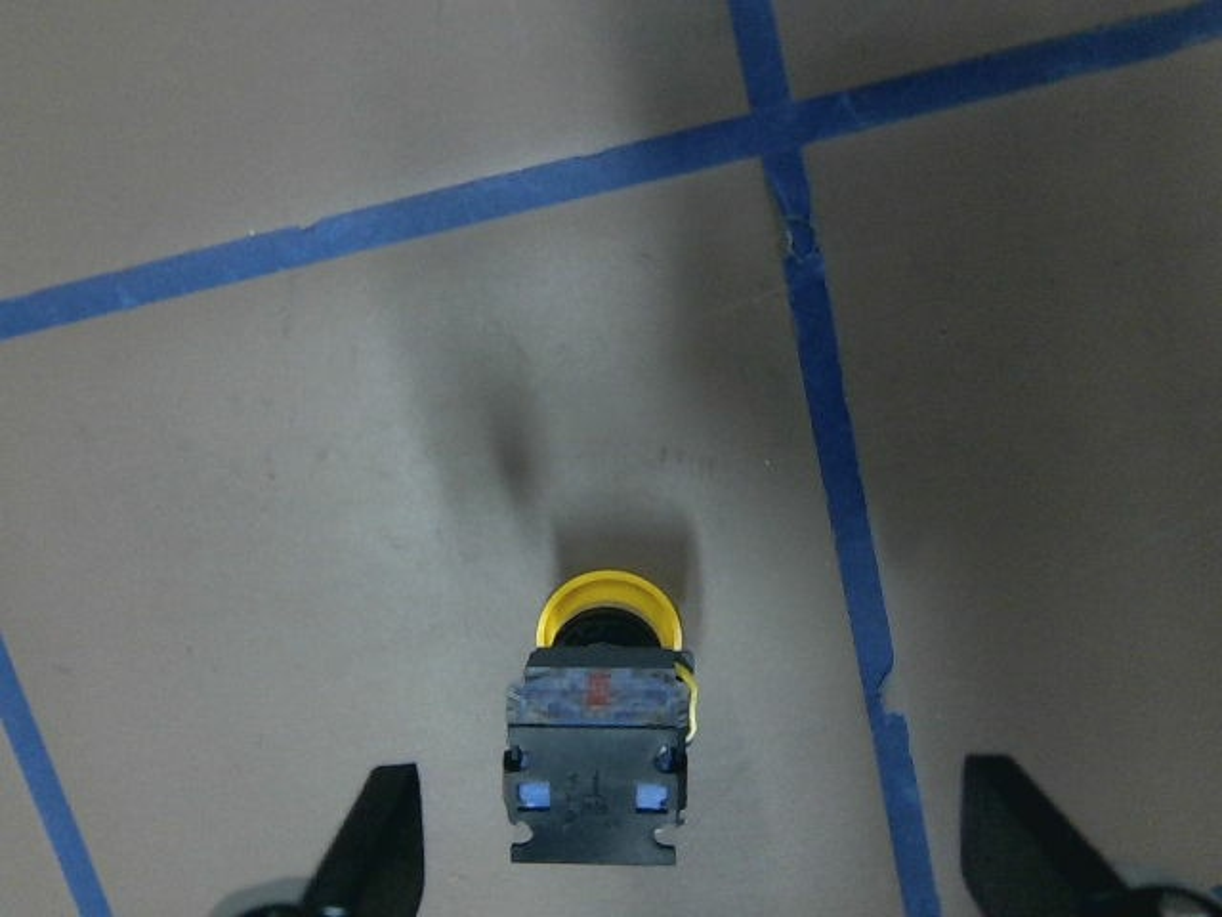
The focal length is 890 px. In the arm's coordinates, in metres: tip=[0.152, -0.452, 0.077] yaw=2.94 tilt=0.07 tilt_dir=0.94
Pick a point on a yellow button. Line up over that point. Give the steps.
Yellow button: pixel (596, 717)
Going straight down, the gripper lands at: (682, 749)
Gap right in the image ~ -0.017 m
Gap up in the image ~ 0.005 m
Image right, in the arm's axes = (cos(yaw), sin(yaw)) = (cos(2.94), sin(2.94)) = (-0.980, 0.200)
Image up, in the arm's axes = (-sin(yaw), cos(yaw)) = (-0.200, -0.980)
Move = gap right * image right + gap up * image up = -0.017 * (-0.980, 0.200) + 0.005 * (-0.200, -0.980) = (0.016, -0.008) m
Target = tip + move = (0.152, -0.452) + (0.016, -0.008) = (0.168, -0.460) m
Length of the move = sqrt(0.016**2 + (-0.008)**2) = 0.018 m
Lined up before moving (within 0.02 m)? 0.018 < 0.02, so yes
